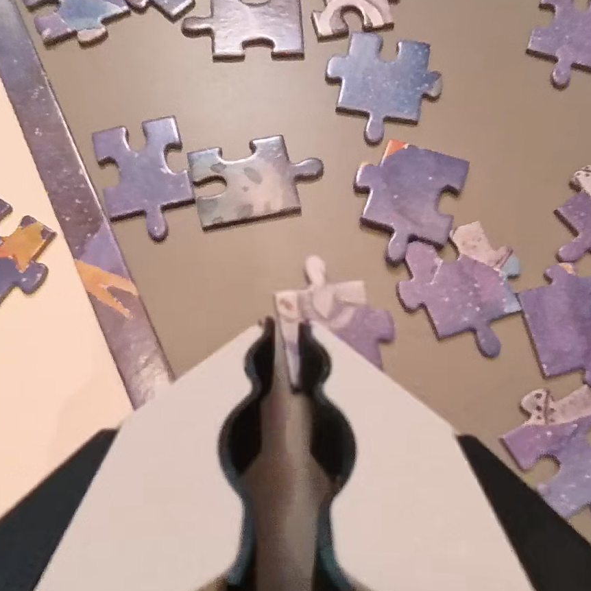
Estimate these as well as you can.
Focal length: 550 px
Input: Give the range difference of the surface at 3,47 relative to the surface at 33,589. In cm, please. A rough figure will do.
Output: Around 13cm deeper.
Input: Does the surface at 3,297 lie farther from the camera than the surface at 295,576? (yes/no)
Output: yes
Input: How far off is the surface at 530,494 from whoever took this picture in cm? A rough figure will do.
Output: It's roughly 8cm from the lens.
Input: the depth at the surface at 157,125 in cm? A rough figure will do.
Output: It's roughly 19cm from the lens.
